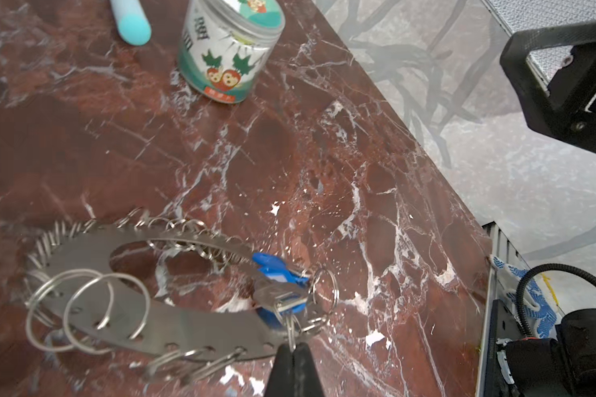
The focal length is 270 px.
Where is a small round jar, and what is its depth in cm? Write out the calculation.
Pixel: (235, 19)
Edges: (184, 24), (274, 45)
Apparent span = √((274 − 184)² + (45 − 24)²) = 92 px
Real span ≈ 8.3 cm
Distance = focal length × real span / apparent span = 270 × 8.3 / 92 = 24.4 cm
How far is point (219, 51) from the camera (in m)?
0.25
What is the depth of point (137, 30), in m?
0.24
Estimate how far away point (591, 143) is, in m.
0.17
